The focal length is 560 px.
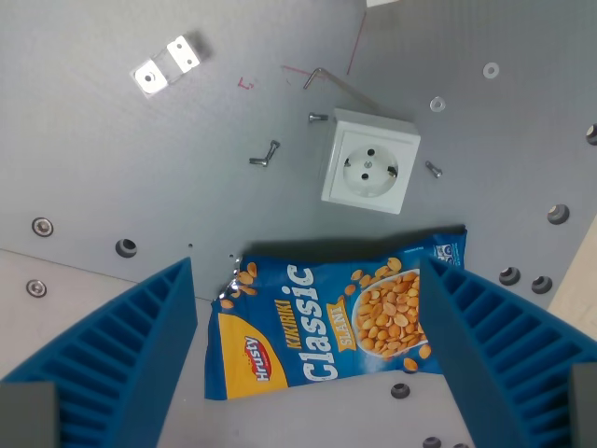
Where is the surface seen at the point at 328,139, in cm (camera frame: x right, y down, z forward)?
(2.3, -7.7, 44.7)

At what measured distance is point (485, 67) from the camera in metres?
0.435

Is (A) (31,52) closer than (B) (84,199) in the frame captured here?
Yes

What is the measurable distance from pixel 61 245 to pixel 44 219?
0.027m

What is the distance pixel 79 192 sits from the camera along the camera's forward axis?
1.554 feet

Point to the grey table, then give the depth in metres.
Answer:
(112, 158), 0.462 metres

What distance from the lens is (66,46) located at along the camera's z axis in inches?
16.70

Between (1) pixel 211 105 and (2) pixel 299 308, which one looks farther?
(2) pixel 299 308

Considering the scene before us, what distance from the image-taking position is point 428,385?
56.4 centimetres

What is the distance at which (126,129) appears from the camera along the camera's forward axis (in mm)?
452

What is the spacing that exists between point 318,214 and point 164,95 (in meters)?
0.157

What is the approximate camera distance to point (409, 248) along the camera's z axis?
485mm

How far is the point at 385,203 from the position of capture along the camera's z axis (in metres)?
0.437

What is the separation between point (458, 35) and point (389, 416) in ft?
1.208

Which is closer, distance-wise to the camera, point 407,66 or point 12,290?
point 407,66

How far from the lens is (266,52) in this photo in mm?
428

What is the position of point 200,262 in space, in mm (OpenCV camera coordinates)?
(-89, 23, 503)

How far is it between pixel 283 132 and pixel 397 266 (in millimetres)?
149
